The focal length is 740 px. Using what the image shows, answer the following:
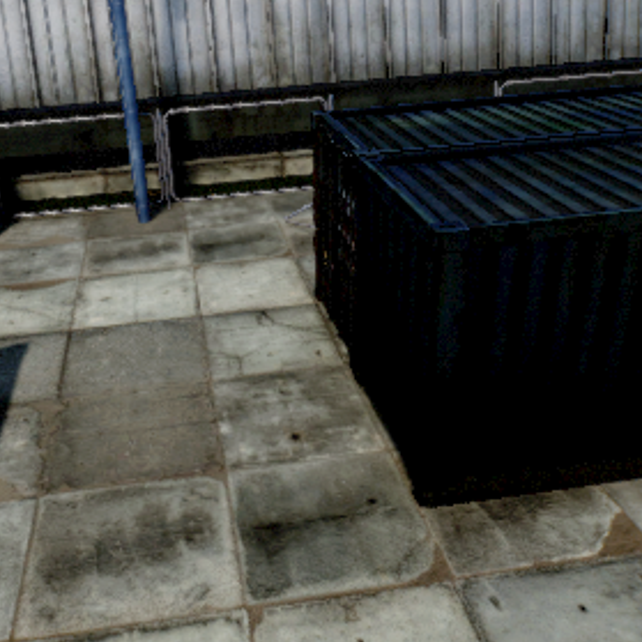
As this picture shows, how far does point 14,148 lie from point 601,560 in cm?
1574

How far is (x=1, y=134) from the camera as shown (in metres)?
17.1

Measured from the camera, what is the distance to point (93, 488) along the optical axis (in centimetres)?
795

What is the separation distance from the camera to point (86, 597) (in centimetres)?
664

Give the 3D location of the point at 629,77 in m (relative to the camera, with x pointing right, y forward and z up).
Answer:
(7.98, 20.16, 6.43)

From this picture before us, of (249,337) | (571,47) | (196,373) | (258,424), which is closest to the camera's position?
(258,424)

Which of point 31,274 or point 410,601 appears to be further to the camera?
point 31,274

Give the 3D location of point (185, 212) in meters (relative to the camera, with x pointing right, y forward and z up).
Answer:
(-3.08, 16.09, 2.41)

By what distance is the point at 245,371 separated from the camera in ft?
33.2

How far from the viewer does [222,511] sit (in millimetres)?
7655

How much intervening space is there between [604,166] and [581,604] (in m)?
4.50

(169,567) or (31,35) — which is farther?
(31,35)

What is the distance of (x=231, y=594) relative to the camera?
6.70 metres

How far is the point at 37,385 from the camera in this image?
9829 mm

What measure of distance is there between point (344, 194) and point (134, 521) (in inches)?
192

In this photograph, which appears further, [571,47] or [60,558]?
[571,47]

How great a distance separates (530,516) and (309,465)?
2.34 meters

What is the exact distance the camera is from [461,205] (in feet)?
23.9

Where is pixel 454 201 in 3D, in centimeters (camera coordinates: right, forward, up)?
(128, 743, 119)

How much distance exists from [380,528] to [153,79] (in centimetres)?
1364

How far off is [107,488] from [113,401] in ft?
5.77

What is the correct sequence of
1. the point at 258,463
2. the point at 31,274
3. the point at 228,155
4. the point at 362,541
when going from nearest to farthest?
1. the point at 362,541
2. the point at 258,463
3. the point at 31,274
4. the point at 228,155

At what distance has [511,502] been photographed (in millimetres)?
7827
